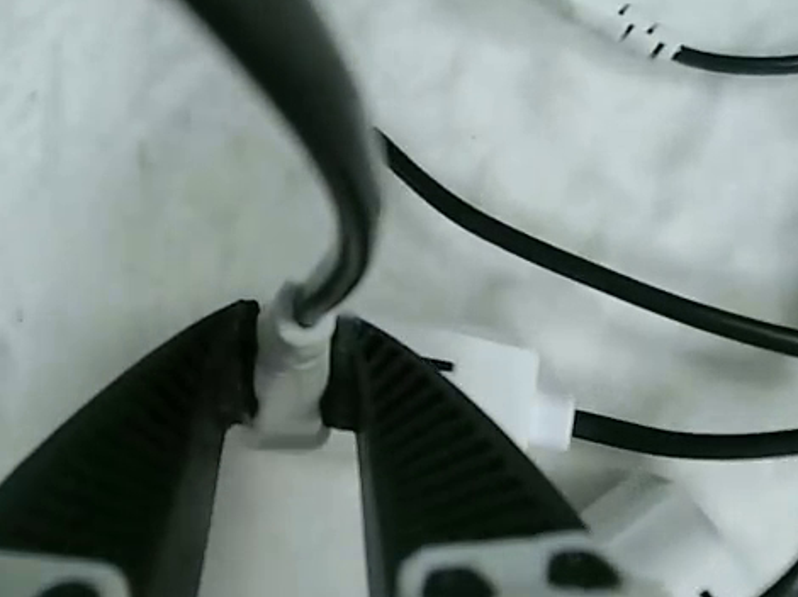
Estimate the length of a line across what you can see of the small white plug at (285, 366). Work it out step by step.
True size ≈ 1.2 cm
Edge pixels: (256, 364), (330, 369)
Apparent size = √((330 − 256)² + (369 − 364)²) = 74 px
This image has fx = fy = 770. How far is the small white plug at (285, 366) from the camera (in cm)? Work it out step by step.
Depth = focal length × true size / apparent size = 770 × 1.2 / 74 = 12.5 cm
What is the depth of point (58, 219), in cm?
19.1
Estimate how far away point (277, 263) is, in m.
0.176
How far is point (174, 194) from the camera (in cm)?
18.6
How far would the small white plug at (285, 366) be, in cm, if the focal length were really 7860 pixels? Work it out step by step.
Depth = focal length × true size / apparent size = 7860 × 1.2 / 74 = 127.5 cm
